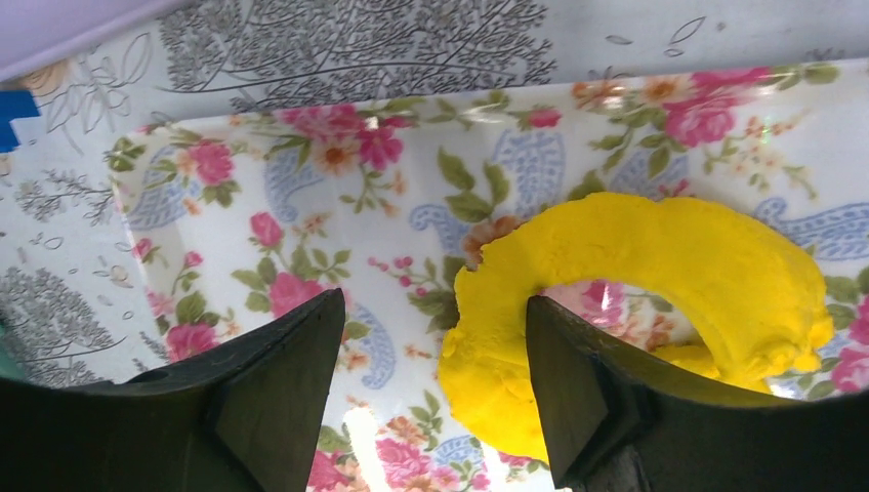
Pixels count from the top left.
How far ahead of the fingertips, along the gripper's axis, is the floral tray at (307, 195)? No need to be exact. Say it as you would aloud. Thirty-five millimetres
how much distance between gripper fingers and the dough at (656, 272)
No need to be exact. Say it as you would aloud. Seventy-two millimetres
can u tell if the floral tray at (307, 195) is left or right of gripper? Left
